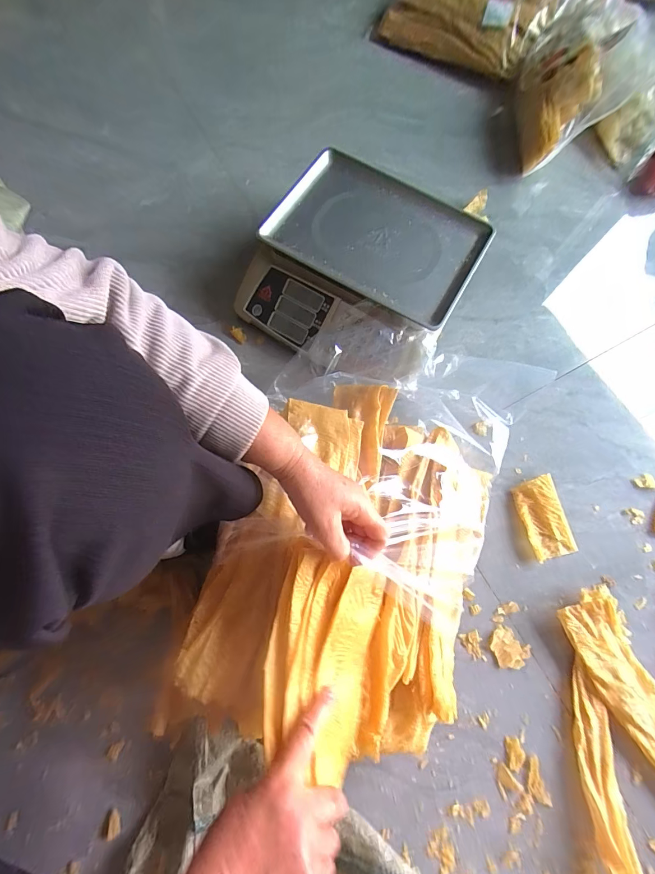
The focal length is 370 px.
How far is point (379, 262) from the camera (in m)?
0.589
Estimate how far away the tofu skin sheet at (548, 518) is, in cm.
59.2
